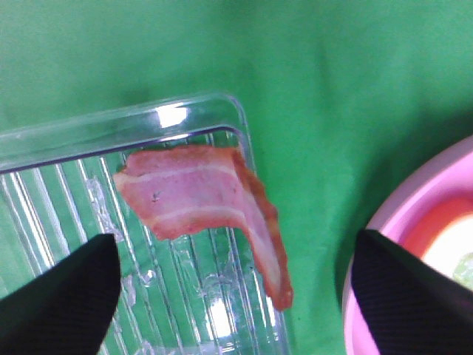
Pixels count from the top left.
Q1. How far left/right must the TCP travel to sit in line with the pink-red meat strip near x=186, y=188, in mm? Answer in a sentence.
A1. I need to move sideways to line up with the pink-red meat strip near x=186, y=188, and the move is 24mm to the left.

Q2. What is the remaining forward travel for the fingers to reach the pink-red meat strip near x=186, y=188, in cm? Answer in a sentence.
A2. The remaining forward travel before the fingers are even with the pink-red meat strip near x=186, y=188 is 7.0cm.

